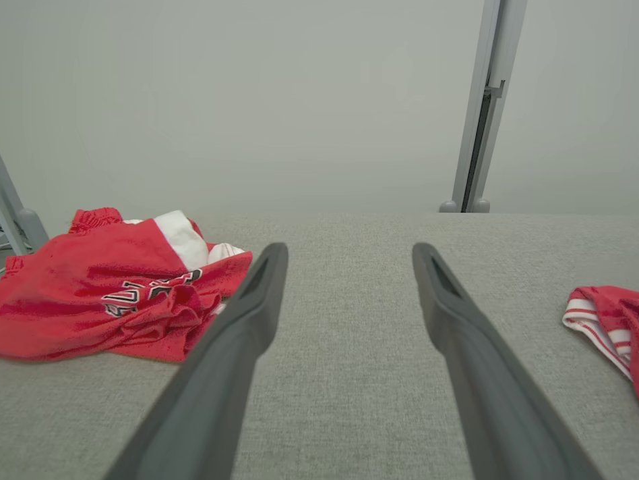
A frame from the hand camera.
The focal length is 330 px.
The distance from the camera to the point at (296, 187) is 77 centimeters.
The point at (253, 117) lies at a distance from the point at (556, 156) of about 68 centimeters.
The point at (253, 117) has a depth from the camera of 71 centimeters.
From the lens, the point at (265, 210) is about 81 centimeters away.
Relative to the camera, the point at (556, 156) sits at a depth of 68 centimeters.
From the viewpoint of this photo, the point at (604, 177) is 68 centimeters away.
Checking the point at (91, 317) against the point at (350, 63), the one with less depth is the point at (91, 317).
